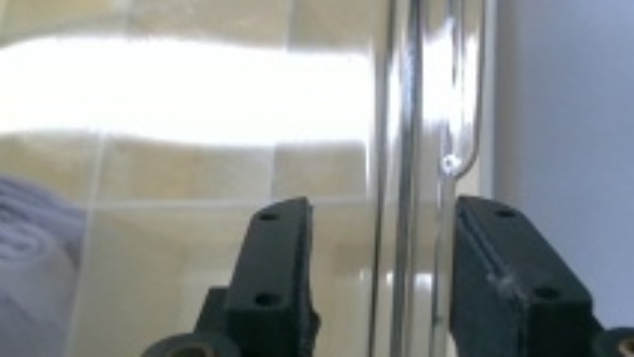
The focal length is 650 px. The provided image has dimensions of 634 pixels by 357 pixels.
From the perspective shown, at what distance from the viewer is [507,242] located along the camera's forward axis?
0.285 ft

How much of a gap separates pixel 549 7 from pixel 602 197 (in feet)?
0.210

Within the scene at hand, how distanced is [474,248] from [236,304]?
0.035 meters

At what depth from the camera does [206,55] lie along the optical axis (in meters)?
0.208

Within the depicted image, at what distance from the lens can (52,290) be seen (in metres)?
0.179

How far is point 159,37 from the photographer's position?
209 mm

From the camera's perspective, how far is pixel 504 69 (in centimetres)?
20.5

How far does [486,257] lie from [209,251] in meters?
0.134

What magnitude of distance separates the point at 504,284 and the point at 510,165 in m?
0.122

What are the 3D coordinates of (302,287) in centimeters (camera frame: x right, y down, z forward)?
(-0.2, 1.4, 8.0)

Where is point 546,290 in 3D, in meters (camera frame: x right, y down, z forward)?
(0.027, 0.013, 0.075)

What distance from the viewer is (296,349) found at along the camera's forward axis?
0.074 meters

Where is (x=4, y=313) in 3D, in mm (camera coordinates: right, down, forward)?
(-98, 43, 202)

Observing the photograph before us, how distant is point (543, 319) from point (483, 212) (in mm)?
27

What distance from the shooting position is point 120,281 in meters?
0.190

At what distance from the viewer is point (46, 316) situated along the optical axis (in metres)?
0.201

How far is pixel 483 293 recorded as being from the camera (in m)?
0.084
